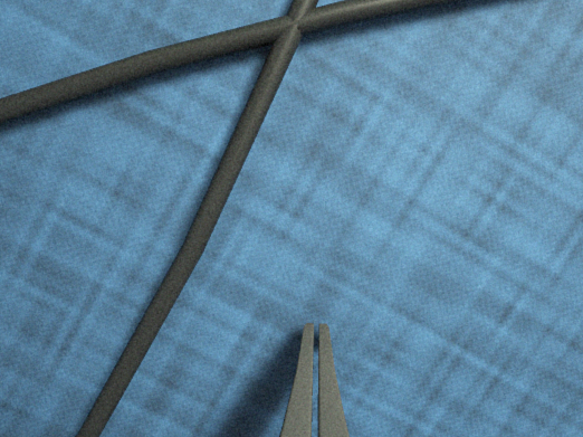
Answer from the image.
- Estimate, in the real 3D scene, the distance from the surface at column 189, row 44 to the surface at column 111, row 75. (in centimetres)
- Straight line: 1.5 cm.
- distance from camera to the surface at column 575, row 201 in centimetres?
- It's roughly 8.9 cm from the lens.
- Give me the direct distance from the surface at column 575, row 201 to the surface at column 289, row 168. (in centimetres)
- 6.0 cm
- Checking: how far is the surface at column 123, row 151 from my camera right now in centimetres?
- That's 8.6 cm.
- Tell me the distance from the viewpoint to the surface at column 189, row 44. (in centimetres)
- 7.8 cm from the camera.
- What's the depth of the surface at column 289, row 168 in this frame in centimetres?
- About 8.7 cm from the camera.
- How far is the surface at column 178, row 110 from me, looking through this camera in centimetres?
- It's about 8.4 cm away.
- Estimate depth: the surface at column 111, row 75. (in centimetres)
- Roughly 7.9 cm.
